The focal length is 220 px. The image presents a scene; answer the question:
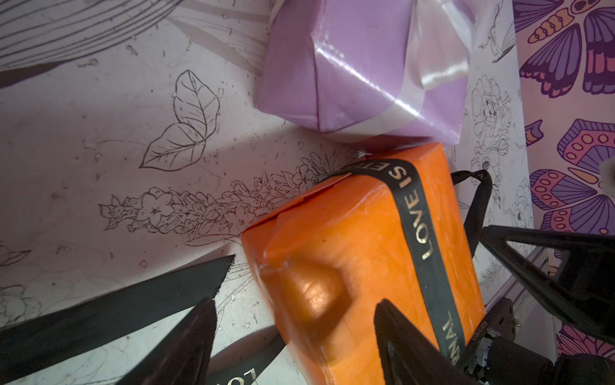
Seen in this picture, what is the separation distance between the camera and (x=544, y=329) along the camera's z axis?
443mm

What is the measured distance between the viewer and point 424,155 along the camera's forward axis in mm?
135

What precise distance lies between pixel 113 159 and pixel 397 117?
0.169 meters

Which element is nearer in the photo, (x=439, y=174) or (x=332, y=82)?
(x=332, y=82)

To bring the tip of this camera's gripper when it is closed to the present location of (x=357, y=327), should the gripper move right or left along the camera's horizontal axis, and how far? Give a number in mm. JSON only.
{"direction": "right", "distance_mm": 29}

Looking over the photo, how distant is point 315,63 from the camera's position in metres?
0.104

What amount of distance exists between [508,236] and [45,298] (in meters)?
0.335

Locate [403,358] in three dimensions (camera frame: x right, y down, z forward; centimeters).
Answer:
(3.6, 5.3, 7.2)

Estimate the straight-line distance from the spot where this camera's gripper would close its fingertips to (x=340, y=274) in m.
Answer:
0.025

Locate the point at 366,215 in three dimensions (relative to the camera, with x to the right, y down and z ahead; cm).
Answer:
(3.5, 1.3, 10.9)

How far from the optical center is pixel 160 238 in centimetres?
13.5

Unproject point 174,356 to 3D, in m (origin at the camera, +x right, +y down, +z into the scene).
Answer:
(-0.037, 0.047, 0.065)

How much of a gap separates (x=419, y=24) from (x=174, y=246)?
0.197 m

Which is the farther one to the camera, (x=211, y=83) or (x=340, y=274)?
(x=211, y=83)

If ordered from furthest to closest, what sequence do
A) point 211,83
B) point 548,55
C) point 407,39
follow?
point 548,55 > point 211,83 > point 407,39

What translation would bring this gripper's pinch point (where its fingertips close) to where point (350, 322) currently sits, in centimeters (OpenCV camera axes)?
(2.5, 0.9, 0.8)

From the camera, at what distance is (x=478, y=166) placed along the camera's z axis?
326 millimetres

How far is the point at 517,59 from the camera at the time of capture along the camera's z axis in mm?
395

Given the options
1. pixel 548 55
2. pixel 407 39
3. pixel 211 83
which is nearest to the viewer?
pixel 407 39

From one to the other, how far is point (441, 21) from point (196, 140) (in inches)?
6.78

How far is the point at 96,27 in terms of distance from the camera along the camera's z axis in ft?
0.395

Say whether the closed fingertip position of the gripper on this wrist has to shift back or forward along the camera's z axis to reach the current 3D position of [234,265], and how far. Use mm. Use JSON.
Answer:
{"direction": "forward", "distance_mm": 61}

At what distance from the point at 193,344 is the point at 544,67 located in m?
0.643

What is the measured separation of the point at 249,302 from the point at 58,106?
0.158 m

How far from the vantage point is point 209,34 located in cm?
14.8

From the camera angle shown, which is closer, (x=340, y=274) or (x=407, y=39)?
(x=340, y=274)

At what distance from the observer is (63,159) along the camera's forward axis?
11.4 centimetres
